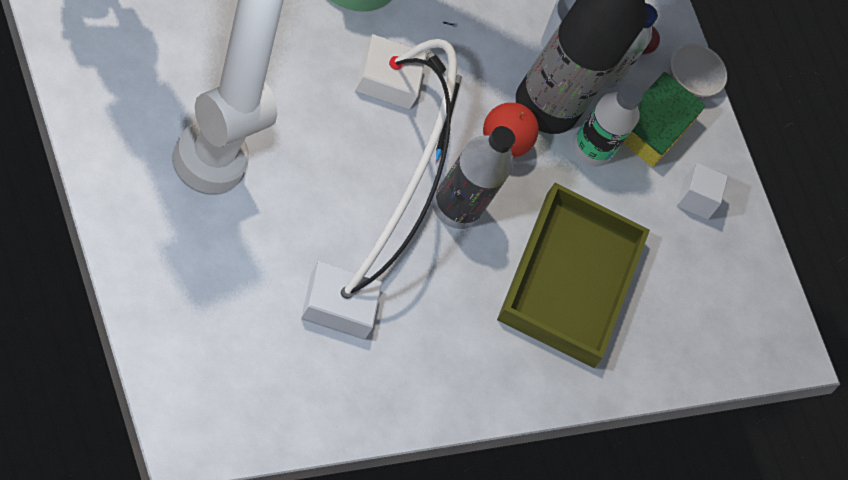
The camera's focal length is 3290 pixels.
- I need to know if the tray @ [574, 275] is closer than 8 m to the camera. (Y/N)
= Y.
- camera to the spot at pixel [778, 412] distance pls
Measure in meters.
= 4.9
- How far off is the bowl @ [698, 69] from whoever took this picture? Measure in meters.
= 4.3
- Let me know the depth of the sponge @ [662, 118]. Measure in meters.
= 4.2
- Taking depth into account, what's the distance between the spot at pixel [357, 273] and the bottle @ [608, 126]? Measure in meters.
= 0.4
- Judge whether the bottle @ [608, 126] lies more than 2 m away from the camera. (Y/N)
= Y.
